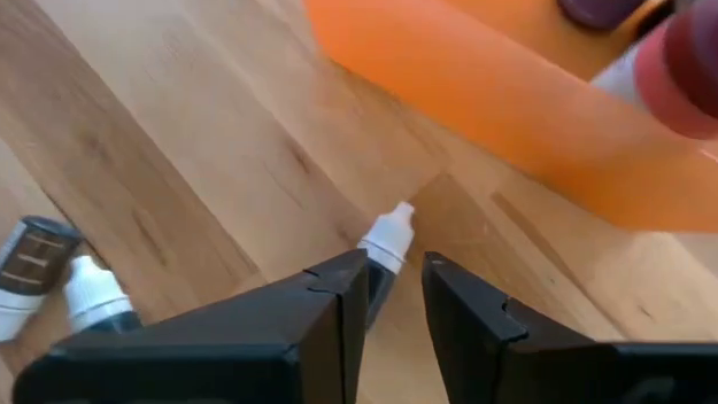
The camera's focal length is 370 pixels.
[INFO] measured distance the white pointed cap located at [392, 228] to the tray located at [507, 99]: 5.6 centimetres.
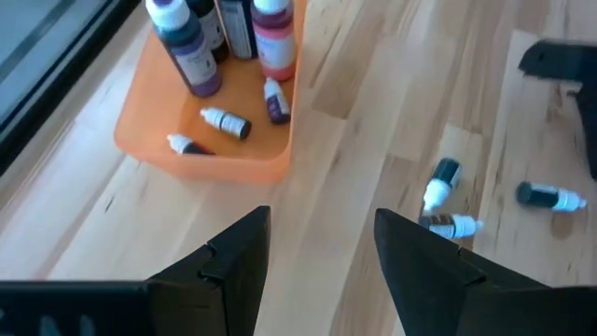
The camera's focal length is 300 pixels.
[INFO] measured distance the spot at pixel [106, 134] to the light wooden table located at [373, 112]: 26.7 centimetres.
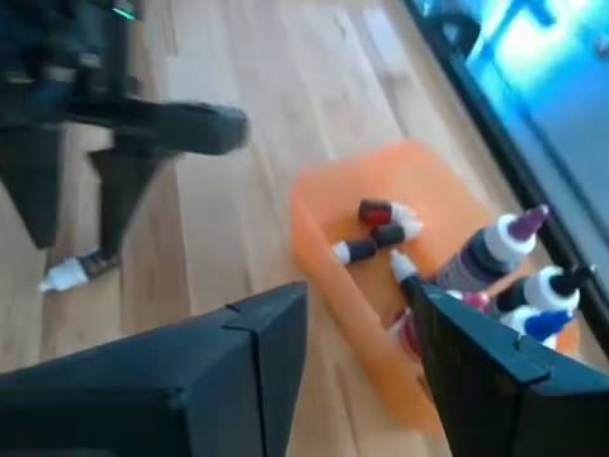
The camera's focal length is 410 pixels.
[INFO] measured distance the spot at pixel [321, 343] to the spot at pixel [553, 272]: 15.1 centimetres.
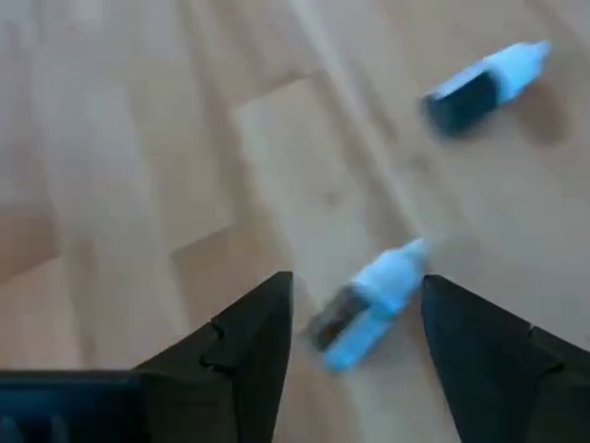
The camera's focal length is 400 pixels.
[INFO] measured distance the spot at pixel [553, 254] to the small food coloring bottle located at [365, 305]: 7.0 centimetres.
